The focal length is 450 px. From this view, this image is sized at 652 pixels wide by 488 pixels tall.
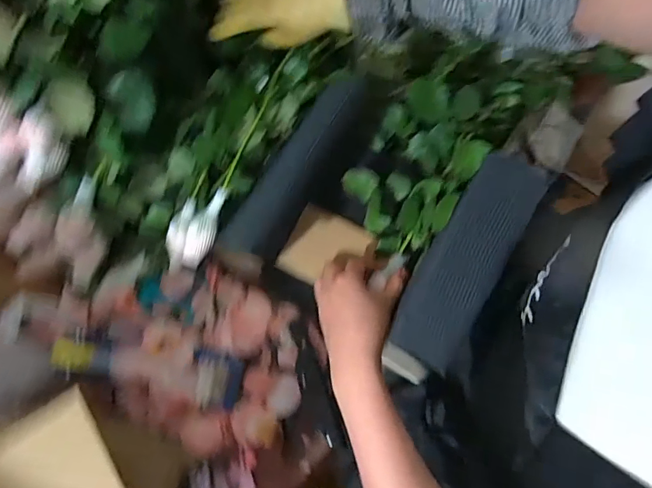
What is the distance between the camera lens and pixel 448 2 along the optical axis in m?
0.423

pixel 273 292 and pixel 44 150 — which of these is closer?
pixel 44 150

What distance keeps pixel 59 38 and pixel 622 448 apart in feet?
1.723

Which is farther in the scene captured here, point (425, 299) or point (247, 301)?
point (247, 301)

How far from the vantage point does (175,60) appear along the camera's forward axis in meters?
0.590

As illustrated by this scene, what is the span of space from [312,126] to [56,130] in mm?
288

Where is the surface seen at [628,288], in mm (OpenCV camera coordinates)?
(155, 23, 232)

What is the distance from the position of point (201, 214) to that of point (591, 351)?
0.414 meters

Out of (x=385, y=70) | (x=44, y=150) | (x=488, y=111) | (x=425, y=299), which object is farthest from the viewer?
(x=385, y=70)

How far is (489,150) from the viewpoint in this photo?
0.456 metres

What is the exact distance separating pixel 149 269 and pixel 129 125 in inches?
6.97

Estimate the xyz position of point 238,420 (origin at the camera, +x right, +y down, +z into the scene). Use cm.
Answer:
(-10.2, 20.5, 52.2)

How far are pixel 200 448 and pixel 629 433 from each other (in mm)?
428

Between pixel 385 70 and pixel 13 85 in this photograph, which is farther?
pixel 385 70

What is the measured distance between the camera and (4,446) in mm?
317

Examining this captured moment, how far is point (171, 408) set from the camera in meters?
0.513

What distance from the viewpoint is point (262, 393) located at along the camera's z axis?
0.534 meters

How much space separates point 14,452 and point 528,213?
1.498ft

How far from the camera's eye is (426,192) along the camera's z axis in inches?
20.14

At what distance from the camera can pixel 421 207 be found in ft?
1.683

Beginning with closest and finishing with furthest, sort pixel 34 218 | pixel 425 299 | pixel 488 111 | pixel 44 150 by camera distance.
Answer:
pixel 425 299 → pixel 44 150 → pixel 34 218 → pixel 488 111

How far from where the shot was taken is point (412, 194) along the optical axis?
1.671 feet

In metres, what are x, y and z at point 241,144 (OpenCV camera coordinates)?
(-0.103, -0.120, 0.544)
